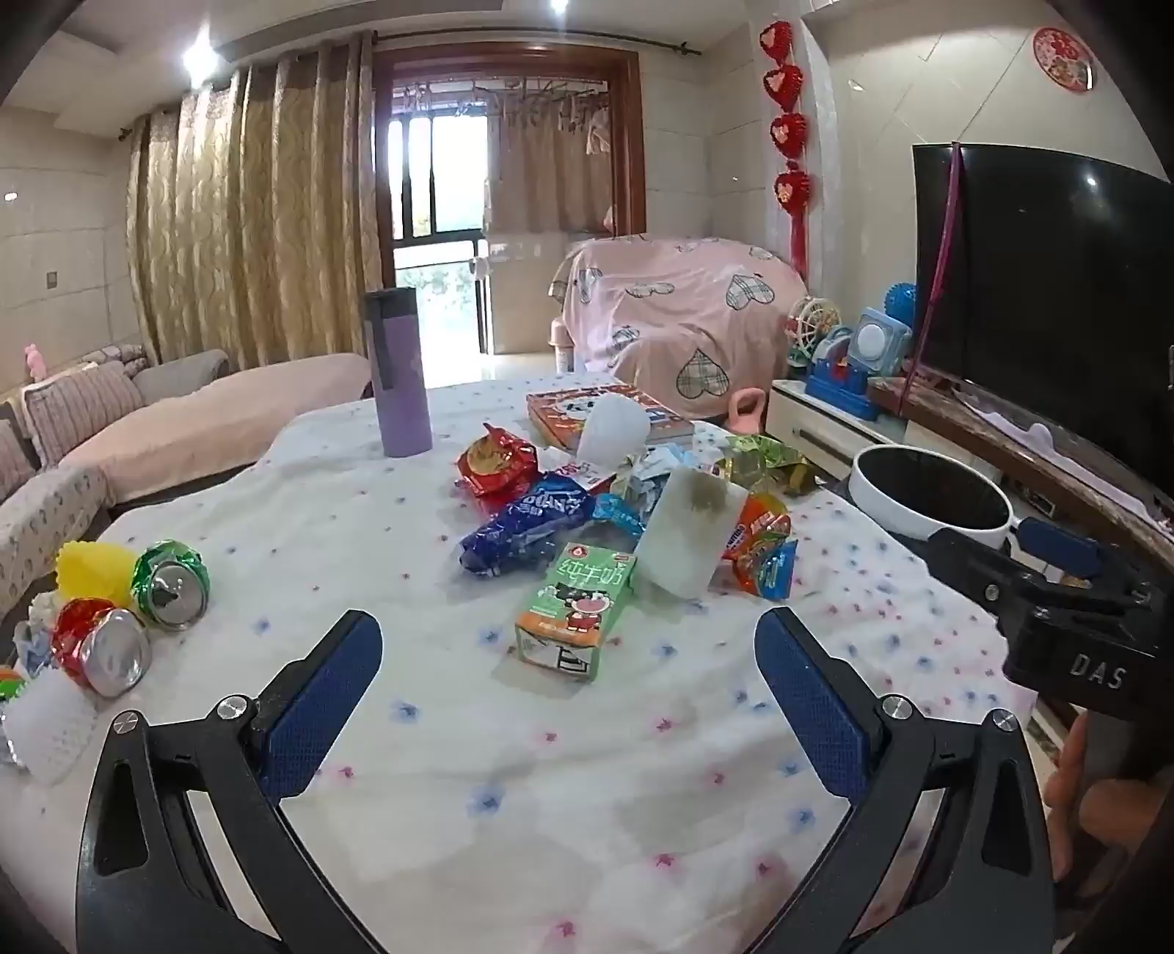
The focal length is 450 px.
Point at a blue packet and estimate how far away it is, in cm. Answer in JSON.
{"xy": [519, 538], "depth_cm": 29.4}
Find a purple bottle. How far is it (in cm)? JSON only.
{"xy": [393, 323], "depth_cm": 43.6}
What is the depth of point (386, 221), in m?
1.968
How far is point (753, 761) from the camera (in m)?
0.170
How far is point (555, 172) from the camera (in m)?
3.009
